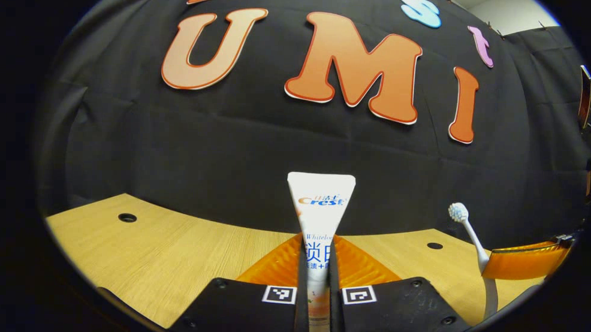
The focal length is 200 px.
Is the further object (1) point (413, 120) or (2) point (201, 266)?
(1) point (413, 120)

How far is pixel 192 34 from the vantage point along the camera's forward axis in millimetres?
382

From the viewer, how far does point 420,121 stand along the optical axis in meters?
0.49

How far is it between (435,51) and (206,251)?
3.168 ft

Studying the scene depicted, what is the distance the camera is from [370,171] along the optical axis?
0.51m

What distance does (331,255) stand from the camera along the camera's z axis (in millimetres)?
110

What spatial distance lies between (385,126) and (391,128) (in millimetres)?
21

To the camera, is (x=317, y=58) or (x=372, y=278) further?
(x=317, y=58)

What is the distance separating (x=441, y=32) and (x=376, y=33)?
34.1cm

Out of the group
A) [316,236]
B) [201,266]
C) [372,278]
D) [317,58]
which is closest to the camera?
[372,278]

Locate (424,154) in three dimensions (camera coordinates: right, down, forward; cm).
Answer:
(41.2, -3.5, 51.2)

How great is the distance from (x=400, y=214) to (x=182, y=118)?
737 mm

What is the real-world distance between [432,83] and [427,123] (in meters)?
0.16

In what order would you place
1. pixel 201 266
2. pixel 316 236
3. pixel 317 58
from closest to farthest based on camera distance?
1. pixel 316 236
2. pixel 201 266
3. pixel 317 58

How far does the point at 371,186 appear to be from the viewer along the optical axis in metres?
0.52

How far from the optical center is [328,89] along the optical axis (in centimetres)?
44.8

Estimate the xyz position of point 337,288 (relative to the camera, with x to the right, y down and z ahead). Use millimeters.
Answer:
(18, 68, 74)

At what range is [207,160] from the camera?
46.9cm

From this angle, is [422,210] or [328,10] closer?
[328,10]

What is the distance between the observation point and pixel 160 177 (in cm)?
46.6

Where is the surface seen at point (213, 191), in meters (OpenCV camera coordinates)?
(-0.224, 0.082, 0.488)

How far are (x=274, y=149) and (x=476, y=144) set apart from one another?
2.394ft

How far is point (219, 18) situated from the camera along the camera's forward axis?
0.38 m
